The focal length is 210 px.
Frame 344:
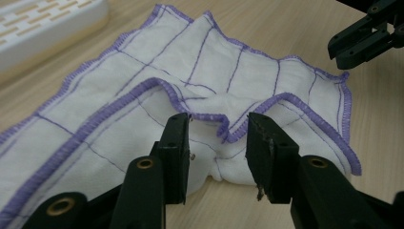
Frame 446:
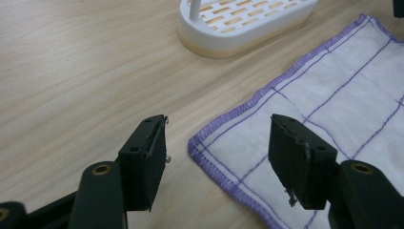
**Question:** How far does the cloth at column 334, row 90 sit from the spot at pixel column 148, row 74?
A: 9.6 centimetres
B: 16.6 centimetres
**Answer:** B

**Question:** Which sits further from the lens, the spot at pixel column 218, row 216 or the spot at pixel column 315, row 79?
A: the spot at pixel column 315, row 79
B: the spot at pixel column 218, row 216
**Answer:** A

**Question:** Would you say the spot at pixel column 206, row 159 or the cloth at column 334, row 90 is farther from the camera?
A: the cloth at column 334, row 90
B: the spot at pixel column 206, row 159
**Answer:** A

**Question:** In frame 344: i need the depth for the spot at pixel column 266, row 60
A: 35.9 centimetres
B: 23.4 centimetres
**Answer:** B

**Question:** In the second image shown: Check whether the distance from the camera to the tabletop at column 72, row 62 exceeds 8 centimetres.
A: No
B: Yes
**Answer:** B

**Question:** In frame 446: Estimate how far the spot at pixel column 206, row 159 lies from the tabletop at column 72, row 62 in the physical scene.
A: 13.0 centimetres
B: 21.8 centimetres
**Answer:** A

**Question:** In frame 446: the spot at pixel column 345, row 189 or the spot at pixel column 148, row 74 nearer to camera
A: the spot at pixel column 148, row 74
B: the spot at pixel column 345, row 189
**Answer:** B

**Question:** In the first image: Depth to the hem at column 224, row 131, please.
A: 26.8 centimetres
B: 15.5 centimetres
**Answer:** B

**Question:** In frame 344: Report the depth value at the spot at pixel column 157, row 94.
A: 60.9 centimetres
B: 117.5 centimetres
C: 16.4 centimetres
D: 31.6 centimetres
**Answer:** C

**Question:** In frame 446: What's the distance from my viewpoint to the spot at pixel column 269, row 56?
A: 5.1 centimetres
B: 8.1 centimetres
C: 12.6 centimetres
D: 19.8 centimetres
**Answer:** D

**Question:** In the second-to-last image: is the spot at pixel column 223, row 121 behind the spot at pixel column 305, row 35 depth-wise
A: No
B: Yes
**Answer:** A

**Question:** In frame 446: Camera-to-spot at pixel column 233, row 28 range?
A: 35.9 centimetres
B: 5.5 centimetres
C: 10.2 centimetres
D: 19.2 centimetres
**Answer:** D

